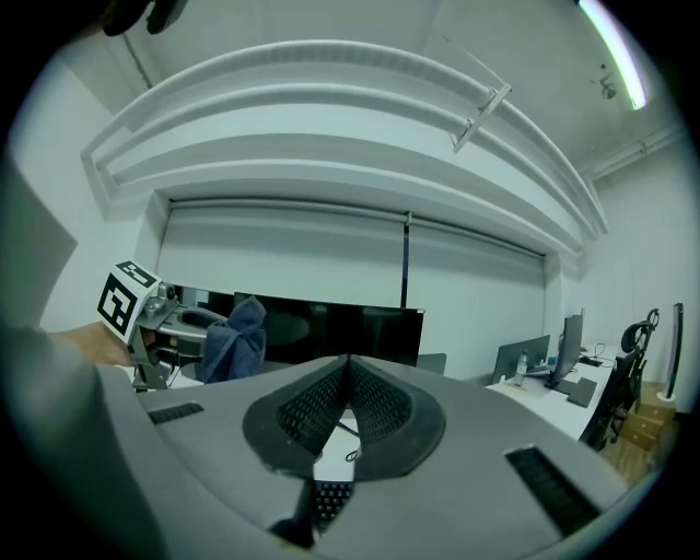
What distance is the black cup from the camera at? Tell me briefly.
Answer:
This photo doesn't show any black cup.
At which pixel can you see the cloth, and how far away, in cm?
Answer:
column 231, row 337, 17.5 centimetres
